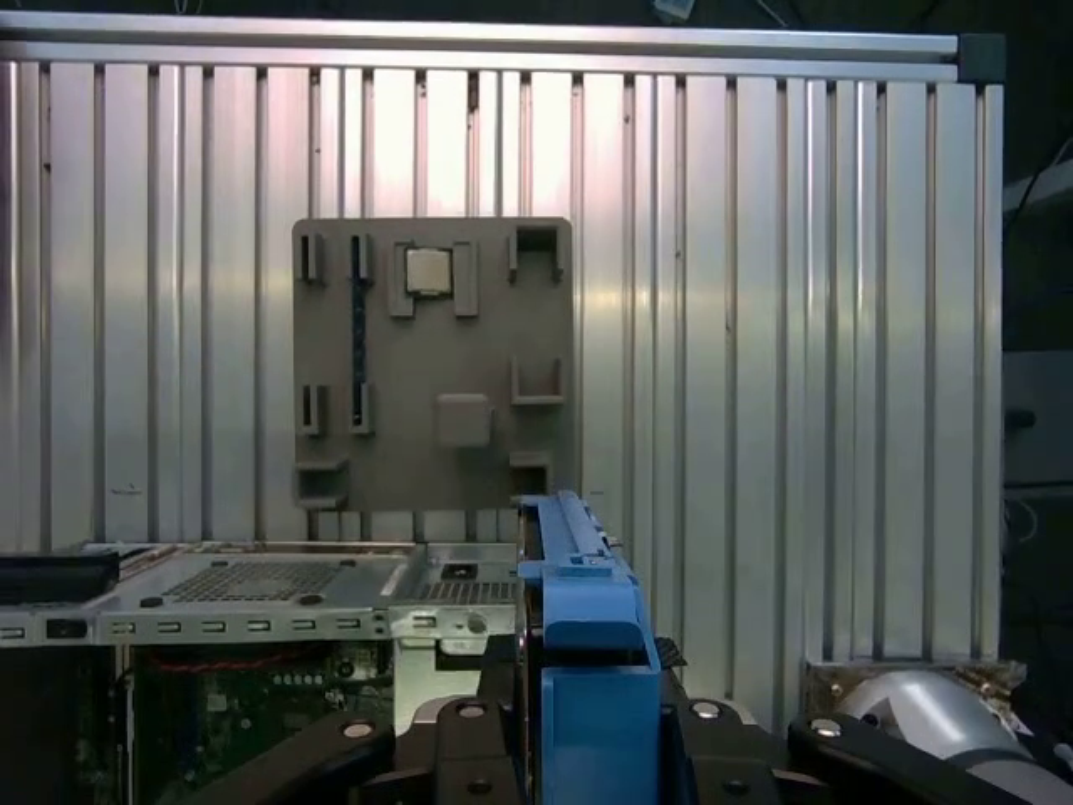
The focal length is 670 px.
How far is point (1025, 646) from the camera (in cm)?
137.6
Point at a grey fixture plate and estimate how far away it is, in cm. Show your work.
Pixel: (433, 361)
Opposite edges: (434, 218), (434, 508)
Apparent size = 508 − 218 = 290 px
True size ≈ 21.6 cm
Depth = focal length × true size ÷ apparent size = 670 × 21.6 ÷ 290 = 49.9 cm
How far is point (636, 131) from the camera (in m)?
0.508
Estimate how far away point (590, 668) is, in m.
0.120
